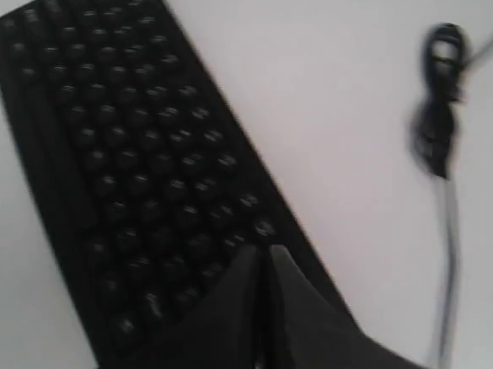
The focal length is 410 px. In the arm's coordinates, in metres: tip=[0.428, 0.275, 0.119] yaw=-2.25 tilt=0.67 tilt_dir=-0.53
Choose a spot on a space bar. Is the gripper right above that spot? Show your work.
Space bar: pixel (59, 152)
Spot straight below the gripper: (279, 305)
Gap right in the picture ≈ -0.143 m
Gap up in the picture ≈ 0.094 m
Picture right, in the arm's axes = (cos(yaw), sin(yaw)) = (cos(-2.25), sin(-2.25)) = (-0.628, -0.778)
Picture up, in the arm's axes = (-sin(yaw), cos(yaw)) = (0.778, -0.628)
Move = gap right * picture right + gap up * picture up = -0.143 * (-0.628, -0.778) + 0.094 * (0.778, -0.628) = (0.163, 0.052) m
Target = tip + move = (0.428, 0.275) + (0.163, 0.052) = (0.591, 0.327) m
Length of the move = sqrt(0.163^2 + 0.052^2) = 0.171 m
Lined up (within 0.02 m)? 0.171 >= 0.02, so no
